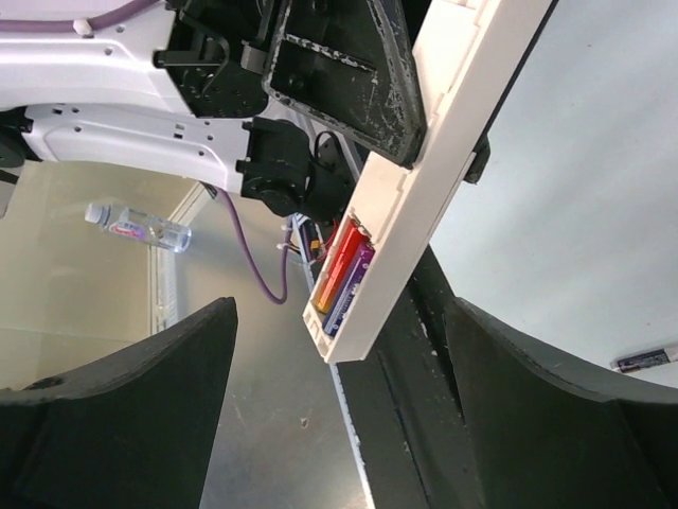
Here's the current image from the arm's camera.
Question: Of point (282,116) and point (554,266), which one is farther from the camera?
Answer: point (282,116)

Question: Find the real distance, not the image one, between point (275,150) and point (655,89). [cm] Number only.
Answer: 32.6

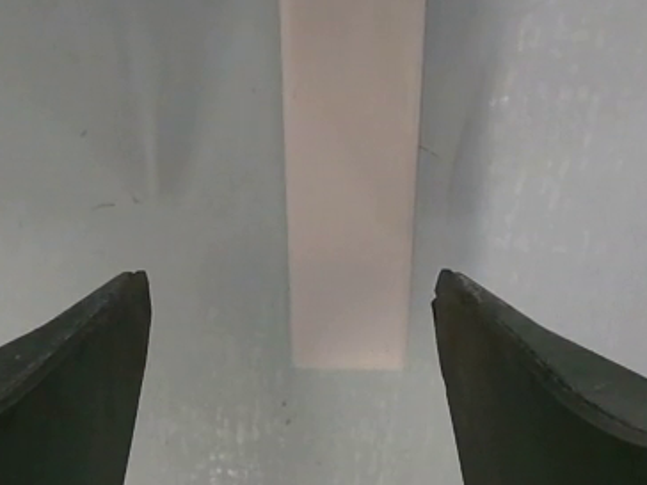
Question: Of point (198,395) and point (196,63), which one is farther from the camera?
Answer: point (198,395)

Question: Find the real distance, not the image one, between point (626,311) and point (198,395). [cm] Number only.
Answer: 11.1

